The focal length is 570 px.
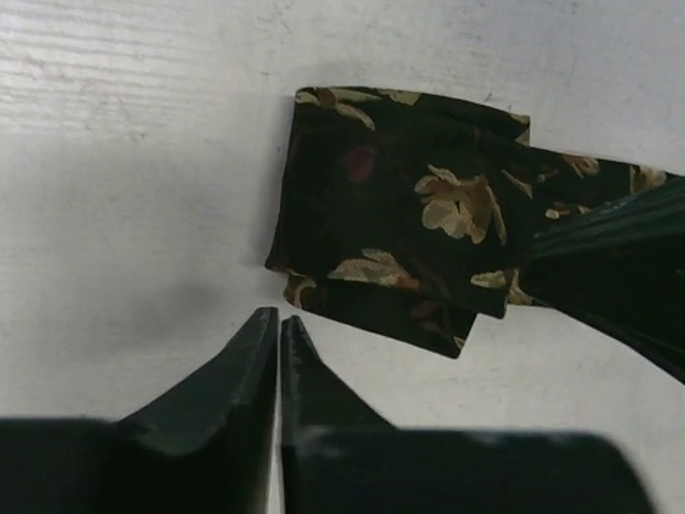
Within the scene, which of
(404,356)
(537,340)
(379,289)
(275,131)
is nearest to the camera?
(379,289)

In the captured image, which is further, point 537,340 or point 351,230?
point 537,340

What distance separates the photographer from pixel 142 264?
192 millimetres

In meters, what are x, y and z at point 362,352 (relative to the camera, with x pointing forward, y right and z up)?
(0.238, 0.008, -0.040)

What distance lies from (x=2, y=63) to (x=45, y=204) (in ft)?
0.144

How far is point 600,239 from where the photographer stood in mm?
128

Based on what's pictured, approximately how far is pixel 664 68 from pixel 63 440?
320mm

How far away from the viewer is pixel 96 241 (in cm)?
18.3

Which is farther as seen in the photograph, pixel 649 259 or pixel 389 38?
pixel 389 38

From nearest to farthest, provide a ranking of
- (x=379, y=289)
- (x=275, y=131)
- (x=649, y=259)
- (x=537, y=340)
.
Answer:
(x=649, y=259) < (x=379, y=289) < (x=275, y=131) < (x=537, y=340)

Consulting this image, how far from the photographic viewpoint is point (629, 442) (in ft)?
1.072

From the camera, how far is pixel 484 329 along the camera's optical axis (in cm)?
26.5

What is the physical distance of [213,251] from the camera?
20.2cm

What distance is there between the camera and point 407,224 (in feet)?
0.576

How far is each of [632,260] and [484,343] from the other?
0.482ft

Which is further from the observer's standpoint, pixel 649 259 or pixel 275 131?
pixel 275 131

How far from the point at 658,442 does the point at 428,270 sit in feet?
0.822

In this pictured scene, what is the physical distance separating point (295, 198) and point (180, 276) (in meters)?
0.052

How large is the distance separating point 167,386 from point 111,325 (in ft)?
0.104

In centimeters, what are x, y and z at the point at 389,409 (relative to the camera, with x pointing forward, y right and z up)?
(25.0, 2.0, -6.7)

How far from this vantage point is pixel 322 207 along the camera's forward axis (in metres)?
0.175

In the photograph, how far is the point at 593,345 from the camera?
299 mm

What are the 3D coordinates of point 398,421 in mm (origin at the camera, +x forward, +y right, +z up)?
(253, 25, -73)
